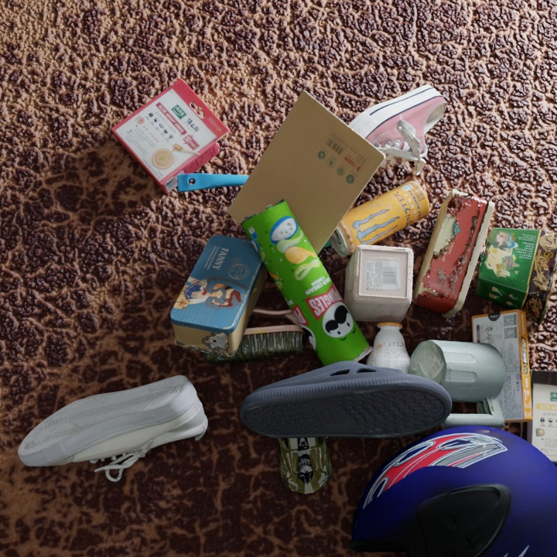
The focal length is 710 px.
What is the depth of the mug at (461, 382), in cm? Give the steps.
Edge pixels: (408, 371), (505, 371)
True span across the line of sight: about 12.9 cm
Apparent span = 505 - 408 = 97 px
Depth = focal length * true span / apparent span = 710 * 12.9 / 97 = 94.4 cm
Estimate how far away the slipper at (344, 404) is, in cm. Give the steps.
Edge pixels: (242, 400), (451, 399)
True span across the line of sight: about 26.3 cm
Apparent span = sqrt((451 - 242)^2 + (400 - 399)^2) = 209 px
Depth = focal length * true span / apparent span = 710 * 26.3 / 209 = 89.3 cm
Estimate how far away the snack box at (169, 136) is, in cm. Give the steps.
Edge pixels: (139, 164), (207, 106)
True span across the line of sight: about 13.0 cm
Apparent span = sqrt((207 - 139)^2 + (164 - 106)^2) = 89 px
Depth = focal length * true span / apparent span = 710 * 13.0 / 89 = 103.7 cm
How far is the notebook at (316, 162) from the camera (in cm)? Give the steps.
Edge pixels: (316, 99), (235, 221)
True span across the line of sight: about 20.0 cm
Apparent span = sqrt((316 - 235)^2 + (221 - 99)^2) = 146 px
Depth = focal length * true span / apparent span = 710 * 20.0 / 146 = 97.3 cm
